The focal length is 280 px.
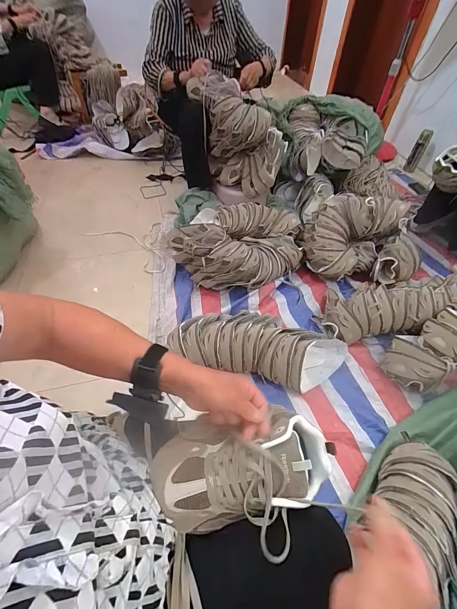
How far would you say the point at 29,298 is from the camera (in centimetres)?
32.5

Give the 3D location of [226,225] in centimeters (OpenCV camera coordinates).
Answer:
(-0.9, -31.0, 109.4)

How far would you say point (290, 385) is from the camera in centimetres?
82.0

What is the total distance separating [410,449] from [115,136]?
2.21m

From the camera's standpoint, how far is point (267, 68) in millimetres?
1292

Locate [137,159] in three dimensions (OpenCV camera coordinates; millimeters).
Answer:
(-606, -967, 1860)

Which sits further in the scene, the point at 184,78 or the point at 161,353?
the point at 184,78

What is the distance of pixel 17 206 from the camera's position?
1001 millimetres

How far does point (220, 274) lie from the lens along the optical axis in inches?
40.86

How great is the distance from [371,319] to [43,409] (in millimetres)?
900

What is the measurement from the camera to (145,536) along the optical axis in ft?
0.96

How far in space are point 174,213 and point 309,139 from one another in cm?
75.4

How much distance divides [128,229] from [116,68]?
1576 millimetres

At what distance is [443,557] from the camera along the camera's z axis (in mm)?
508

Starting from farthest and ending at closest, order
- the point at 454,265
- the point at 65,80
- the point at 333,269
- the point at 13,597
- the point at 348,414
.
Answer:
the point at 65,80 > the point at 454,265 > the point at 333,269 > the point at 348,414 > the point at 13,597

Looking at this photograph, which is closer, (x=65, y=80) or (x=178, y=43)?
(x=178, y=43)

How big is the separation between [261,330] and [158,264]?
24.28 inches

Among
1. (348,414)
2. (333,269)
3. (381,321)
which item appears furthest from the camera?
(333,269)

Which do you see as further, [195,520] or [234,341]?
[234,341]

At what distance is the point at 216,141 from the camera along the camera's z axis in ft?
3.68

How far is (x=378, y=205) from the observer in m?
1.08

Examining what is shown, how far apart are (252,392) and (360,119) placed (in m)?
1.50

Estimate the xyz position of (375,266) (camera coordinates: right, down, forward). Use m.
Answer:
(0.570, -0.147, 1.080)
